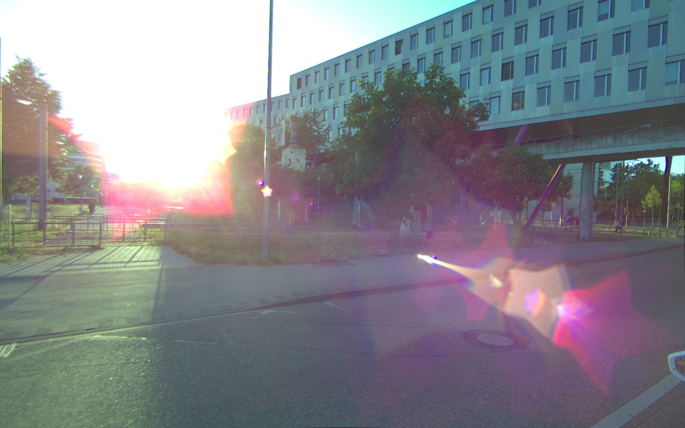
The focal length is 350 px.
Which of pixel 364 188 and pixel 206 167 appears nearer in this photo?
pixel 364 188

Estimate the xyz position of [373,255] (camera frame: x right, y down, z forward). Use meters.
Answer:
(0.87, 1.15, 10.89)

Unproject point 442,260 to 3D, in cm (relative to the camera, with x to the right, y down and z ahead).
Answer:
(291, 126, 1053)

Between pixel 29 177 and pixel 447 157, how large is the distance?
2597 centimetres

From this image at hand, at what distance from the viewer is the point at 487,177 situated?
20.1 meters

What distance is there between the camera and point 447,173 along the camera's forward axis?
610 inches

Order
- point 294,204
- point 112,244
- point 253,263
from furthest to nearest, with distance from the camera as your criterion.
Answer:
point 294,204, point 112,244, point 253,263

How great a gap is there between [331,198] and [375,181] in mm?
16943

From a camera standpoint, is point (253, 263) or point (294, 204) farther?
point (294, 204)

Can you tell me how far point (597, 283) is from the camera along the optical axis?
26.7 feet

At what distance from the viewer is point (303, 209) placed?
124 ft

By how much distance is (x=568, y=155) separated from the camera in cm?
2681

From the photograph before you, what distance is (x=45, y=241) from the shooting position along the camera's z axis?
12.0m

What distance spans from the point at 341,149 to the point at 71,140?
20.7 meters

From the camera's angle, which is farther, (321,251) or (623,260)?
(623,260)

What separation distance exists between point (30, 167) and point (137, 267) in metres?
22.4

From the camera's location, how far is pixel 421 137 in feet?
47.1

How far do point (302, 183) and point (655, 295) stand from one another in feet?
92.0

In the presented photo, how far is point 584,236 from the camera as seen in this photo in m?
24.3

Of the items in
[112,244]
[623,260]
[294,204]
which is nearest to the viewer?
[112,244]

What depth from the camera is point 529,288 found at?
744cm

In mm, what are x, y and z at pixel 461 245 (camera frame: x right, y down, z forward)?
(4864, 1144, 14630)

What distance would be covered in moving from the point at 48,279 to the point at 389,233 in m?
11.7
